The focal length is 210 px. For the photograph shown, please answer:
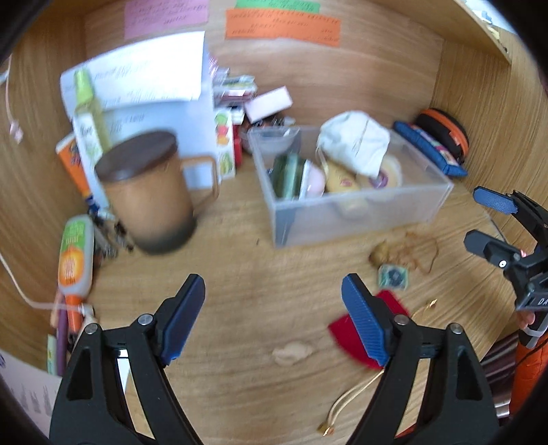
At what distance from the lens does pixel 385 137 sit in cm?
23.3

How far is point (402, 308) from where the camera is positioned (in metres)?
0.158

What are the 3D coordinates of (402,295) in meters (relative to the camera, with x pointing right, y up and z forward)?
(0.131, -0.074, 0.178)

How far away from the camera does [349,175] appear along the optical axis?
0.263 metres

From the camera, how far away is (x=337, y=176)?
26.1cm

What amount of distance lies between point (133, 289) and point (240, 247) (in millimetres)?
124

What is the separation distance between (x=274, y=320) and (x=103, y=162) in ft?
0.673

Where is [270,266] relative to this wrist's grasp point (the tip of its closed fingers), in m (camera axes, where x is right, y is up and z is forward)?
(-0.003, -0.007, 0.072)

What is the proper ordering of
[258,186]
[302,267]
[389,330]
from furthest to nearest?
1. [258,186]
2. [302,267]
3. [389,330]

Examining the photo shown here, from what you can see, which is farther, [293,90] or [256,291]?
[293,90]

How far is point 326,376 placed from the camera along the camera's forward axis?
0.430 feet

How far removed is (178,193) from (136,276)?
0.101 m

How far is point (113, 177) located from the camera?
12.4 centimetres

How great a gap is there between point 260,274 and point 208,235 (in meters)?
0.076

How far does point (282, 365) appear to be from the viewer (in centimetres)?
13.9

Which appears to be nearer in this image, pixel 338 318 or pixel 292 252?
pixel 338 318

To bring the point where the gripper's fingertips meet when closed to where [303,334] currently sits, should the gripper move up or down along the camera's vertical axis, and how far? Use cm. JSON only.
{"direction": "down", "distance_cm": 5.8}

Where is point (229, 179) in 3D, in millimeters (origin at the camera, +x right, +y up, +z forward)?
(-64, 63, 295)

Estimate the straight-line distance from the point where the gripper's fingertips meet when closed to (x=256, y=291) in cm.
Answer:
6.1

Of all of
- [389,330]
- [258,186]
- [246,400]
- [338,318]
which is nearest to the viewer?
[389,330]

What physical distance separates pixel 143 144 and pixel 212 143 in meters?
0.107

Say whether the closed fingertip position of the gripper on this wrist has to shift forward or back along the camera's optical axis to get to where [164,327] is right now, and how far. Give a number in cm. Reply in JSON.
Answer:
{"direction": "back", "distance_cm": 6.7}

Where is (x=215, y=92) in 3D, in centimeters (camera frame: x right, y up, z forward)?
(-6.9, 15.5, 21.0)

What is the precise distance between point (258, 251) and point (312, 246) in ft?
0.189

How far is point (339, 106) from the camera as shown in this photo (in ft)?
1.178

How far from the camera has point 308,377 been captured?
0.431ft

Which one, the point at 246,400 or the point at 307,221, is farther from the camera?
the point at 307,221
